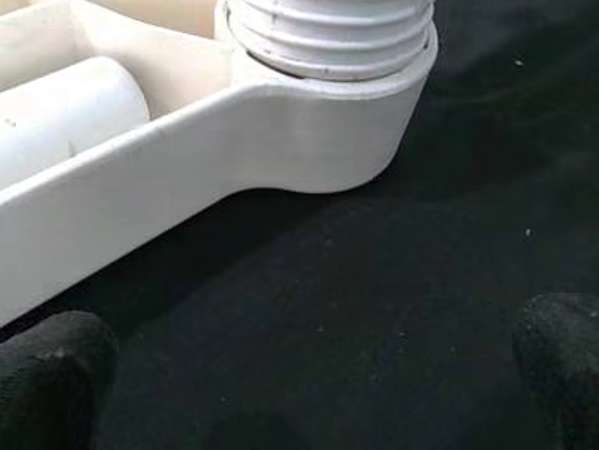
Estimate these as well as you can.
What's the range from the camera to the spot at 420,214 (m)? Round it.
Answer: ~0.21 metres
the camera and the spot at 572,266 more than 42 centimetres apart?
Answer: no
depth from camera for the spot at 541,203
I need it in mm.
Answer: ~216 millimetres
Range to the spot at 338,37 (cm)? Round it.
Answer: ~16 centimetres
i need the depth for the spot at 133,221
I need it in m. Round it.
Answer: ~0.17 metres
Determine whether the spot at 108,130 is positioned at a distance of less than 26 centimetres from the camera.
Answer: yes
